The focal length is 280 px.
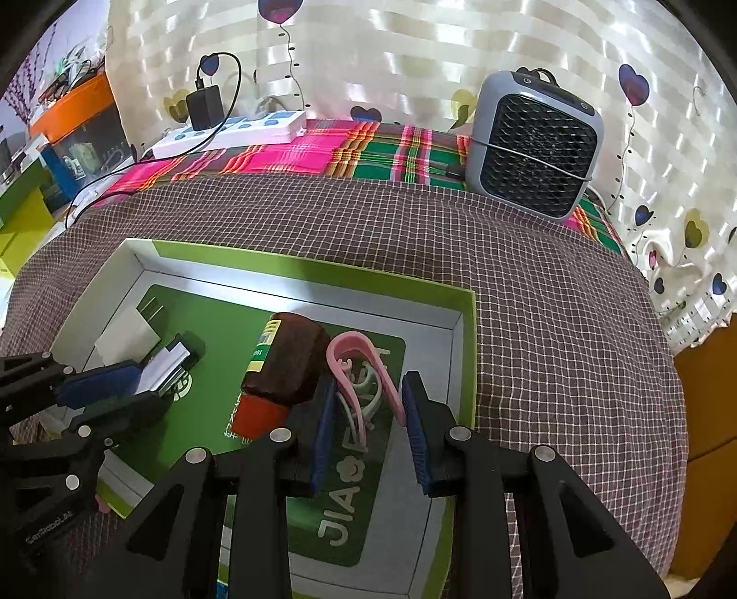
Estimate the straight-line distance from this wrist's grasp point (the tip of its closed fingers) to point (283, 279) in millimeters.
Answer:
72

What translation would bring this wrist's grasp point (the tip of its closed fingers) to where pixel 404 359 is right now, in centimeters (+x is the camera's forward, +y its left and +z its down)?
(1.2, -1.8, -1.1)

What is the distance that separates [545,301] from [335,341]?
0.155m

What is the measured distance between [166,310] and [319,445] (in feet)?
0.484

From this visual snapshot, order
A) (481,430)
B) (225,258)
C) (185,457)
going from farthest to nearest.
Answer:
(225,258) > (481,430) > (185,457)

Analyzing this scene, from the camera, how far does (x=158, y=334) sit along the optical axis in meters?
0.143

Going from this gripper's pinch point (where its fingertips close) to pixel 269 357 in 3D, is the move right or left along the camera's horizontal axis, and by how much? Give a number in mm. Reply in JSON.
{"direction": "left", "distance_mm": 40}

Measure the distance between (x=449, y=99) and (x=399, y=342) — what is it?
356 millimetres

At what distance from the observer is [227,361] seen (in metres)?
0.137

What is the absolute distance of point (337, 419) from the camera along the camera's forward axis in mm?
123

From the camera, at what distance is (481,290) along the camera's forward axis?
175mm

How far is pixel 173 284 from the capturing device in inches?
6.55

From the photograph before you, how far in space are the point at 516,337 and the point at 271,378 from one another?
139 millimetres

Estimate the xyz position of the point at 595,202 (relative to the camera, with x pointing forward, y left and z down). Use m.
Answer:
(0.288, -0.332, -0.155)

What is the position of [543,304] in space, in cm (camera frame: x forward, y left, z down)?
(17.1, -12.4, -0.3)

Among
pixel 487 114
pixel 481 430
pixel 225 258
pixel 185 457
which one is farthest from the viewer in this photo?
pixel 487 114

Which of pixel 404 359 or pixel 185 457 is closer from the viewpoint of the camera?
pixel 185 457

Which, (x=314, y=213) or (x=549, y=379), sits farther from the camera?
(x=314, y=213)

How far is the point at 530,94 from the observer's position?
0.460 ft

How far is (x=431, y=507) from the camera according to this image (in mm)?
100

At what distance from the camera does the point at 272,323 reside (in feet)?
0.386

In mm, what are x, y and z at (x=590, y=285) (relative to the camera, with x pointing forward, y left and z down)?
(187, -192, -20)

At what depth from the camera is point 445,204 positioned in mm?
228

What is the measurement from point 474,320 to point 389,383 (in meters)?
0.045

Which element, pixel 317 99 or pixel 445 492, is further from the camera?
pixel 317 99

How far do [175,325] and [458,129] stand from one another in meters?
0.414

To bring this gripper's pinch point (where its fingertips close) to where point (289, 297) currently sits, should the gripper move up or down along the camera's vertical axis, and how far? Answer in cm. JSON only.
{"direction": "up", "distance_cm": 4.3}
